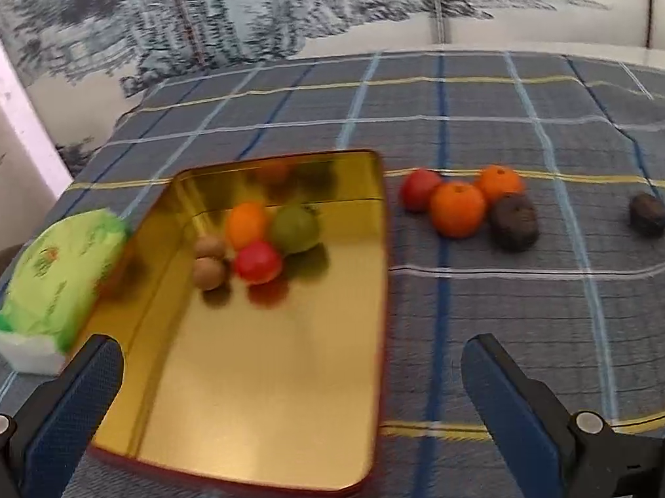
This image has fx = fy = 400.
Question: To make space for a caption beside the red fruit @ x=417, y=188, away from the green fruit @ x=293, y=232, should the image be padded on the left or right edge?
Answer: right

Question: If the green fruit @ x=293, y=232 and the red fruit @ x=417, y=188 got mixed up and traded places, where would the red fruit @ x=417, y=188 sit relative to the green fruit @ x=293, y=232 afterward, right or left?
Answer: left

